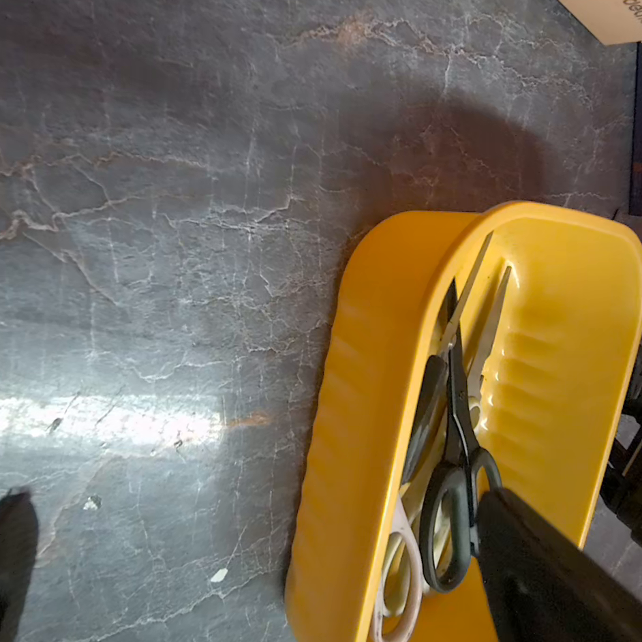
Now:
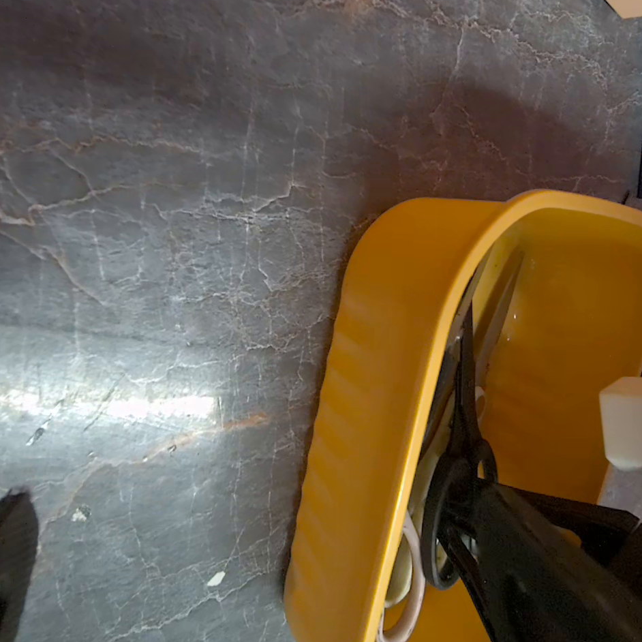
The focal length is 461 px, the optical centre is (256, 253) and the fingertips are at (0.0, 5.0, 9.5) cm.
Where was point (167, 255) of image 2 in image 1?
[175, 261]
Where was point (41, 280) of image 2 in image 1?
[62, 281]
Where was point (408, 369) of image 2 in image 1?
[396, 371]
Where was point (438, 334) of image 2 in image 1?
[422, 336]
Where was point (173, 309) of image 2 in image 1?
[180, 310]
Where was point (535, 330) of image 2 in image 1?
[527, 344]
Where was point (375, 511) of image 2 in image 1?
[367, 508]
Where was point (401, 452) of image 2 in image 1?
[390, 450]
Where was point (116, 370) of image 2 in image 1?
[127, 366]
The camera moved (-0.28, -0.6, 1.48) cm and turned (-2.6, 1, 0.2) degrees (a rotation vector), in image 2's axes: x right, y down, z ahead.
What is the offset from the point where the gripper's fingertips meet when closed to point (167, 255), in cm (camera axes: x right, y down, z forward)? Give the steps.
Match in image 1: (175, 261)
Lens distortion: small
With the camera's turn undone = (175, 261) rotated by (2.6, -1, -0.2) degrees = (167, 240)
Disparity in y = 240 - 255 = -15 px
Pixels from centre = 240 - 253 = -13 px
Depth = (focal length * move down - pixels from centre * move ahead) / disparity = (461 * (-0.6) - (-13) * 1.48) / (-15) = (-276.6 - (-19.24)) / (-15) = -257.36 / (-15) = 17.2 cm
Right of the camera = (x - centre x) * depth / focal length = (167 - 256) * 17.2 / 461 = -3.3 cm
Down from the camera = (y - centre y) * depth / focal length = (255 - 253) * 17.2 / 461 = 0.1 cm
Offset = (right, down, depth) - fingertips = (-3.3, 0.1, 17.2) - (0.0, 5.0, 9.5) = (-3.3, -4.9, 7.7) cm
Between the fingers? no
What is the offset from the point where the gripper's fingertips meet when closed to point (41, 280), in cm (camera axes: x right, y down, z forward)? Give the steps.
Match in image 1: (62, 281)
Lens distortion: small
With the camera's turn undone = (62, 281) rotated by (2.6, -1, -0.2) degrees = (53, 261)
Disparity in y = 261 - 280 = -19 px
Pixels from centre = 261 - 253 = 8 px
Depth = (focal length * move down - pixels from centre * move ahead) / disparity = (461 * (-0.6) - 8 * 1.48) / (-19) = (-276.6 - 11.84) / (-19) = -288.44 / (-19) = 15.2 cm
Right of the camera = (x - centre x) * depth / focal length = (41 - 256) * 15.2 / 461 = -7.1 cm
Down from the camera = (y - centre y) * depth / focal length = (280 - 253) * 15.2 / 461 = 0.9 cm
Offset = (right, down, depth) - fingertips = (-7.1, 0.9, 15.2) - (0.0, 5.0, 9.5) = (-7.1, -4.1, 5.7) cm
Between the fingers? no
